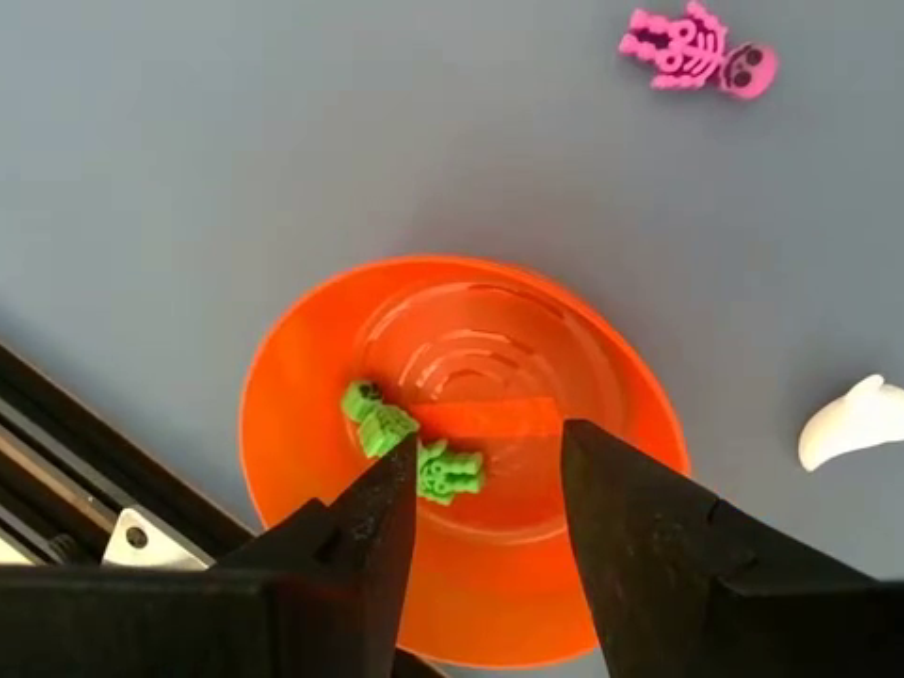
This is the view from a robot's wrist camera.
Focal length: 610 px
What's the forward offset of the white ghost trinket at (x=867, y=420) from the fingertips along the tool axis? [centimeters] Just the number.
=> 4.3
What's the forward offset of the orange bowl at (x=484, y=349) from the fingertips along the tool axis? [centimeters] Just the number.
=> 7.9
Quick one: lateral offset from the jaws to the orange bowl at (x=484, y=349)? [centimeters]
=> 1.0 to the right
